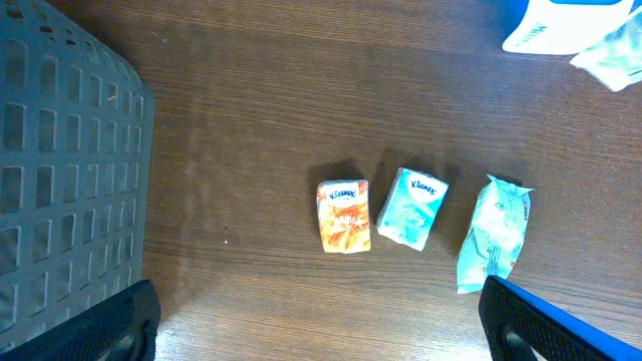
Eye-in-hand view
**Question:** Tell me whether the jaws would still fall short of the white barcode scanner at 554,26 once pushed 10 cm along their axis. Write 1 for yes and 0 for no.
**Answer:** 1

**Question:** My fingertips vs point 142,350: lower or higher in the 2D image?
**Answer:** Higher.

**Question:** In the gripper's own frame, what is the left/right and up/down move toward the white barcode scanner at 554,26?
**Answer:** Right by 0.219 m and up by 0.070 m.

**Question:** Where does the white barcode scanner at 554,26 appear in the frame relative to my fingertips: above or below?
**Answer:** Above.

